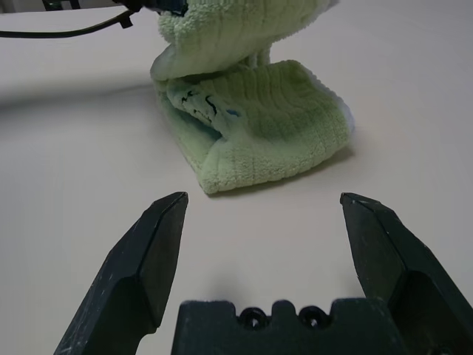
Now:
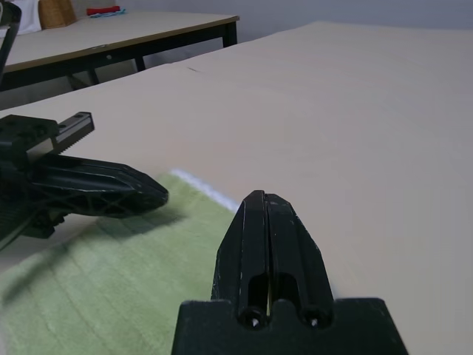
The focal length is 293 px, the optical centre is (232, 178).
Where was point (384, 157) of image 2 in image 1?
[439, 95]
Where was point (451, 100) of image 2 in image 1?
out of view
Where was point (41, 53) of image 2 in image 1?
out of view
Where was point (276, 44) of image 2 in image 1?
out of view
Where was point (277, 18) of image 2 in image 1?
out of view
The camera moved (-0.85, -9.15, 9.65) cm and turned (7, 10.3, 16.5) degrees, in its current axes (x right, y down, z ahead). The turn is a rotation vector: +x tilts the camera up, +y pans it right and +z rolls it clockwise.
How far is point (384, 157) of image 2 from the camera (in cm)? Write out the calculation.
In image 1: (439, 95)
Lens distortion: small
With the camera's turn undone = (439, 95) rotated by (-7, -10.3, -16.5) degrees = (341, 97)
Shift in y = 97 - 157 = -60 px
Pixels from centre = 97 - 178 = -81 px
Depth = (focal length × move down - pixels from centre × move ahead) / shift = (293 × (-9.15) - (-81) × 9.65) / (-60) = (-2680.95 - (-781.65)) / (-60) = -1899.3 / (-60) = 31.7 cm
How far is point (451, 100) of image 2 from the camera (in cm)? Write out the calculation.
In image 1: out of view, so can't triangulate
Depth ≈ 41.7 cm
